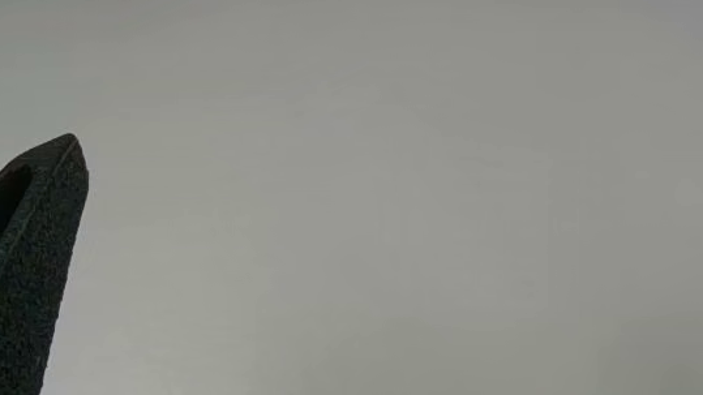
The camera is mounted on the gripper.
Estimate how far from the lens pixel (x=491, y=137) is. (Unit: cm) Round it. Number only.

33

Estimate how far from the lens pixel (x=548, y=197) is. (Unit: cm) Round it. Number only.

30

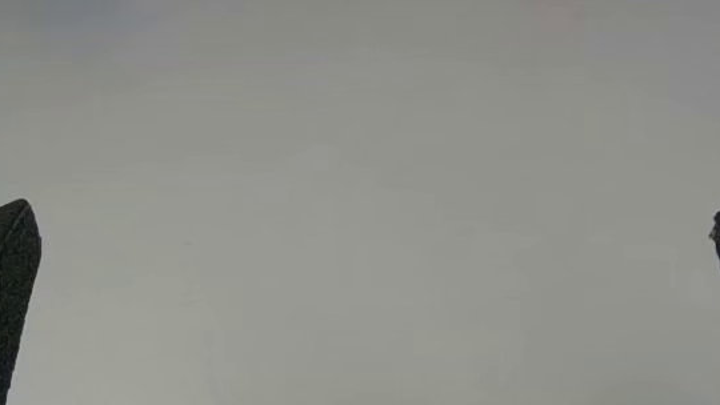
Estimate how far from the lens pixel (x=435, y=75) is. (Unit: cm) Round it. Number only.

41

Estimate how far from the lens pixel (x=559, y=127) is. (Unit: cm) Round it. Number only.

38

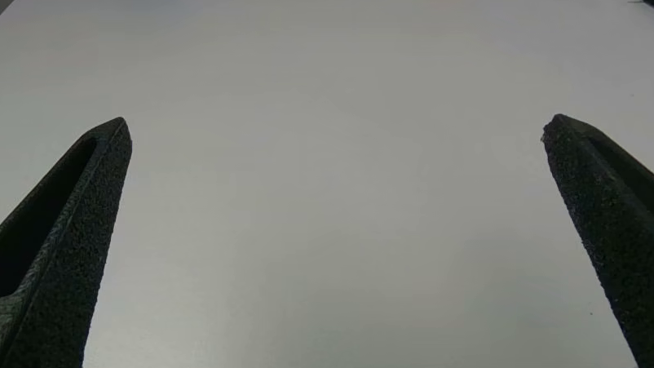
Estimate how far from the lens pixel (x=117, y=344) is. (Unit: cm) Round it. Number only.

22

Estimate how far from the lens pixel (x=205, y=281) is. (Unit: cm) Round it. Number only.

25

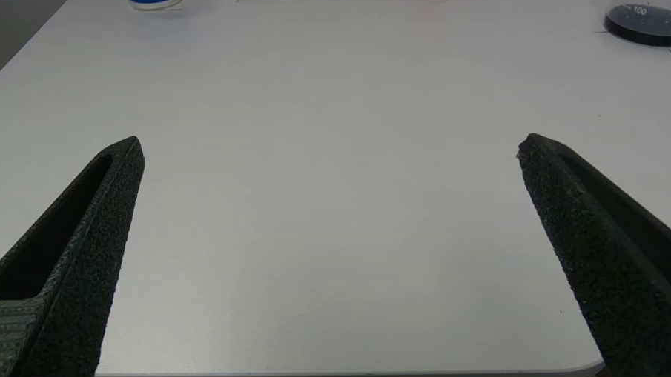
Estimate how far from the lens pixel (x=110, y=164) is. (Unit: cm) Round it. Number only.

10

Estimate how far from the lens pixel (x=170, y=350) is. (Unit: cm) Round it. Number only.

22

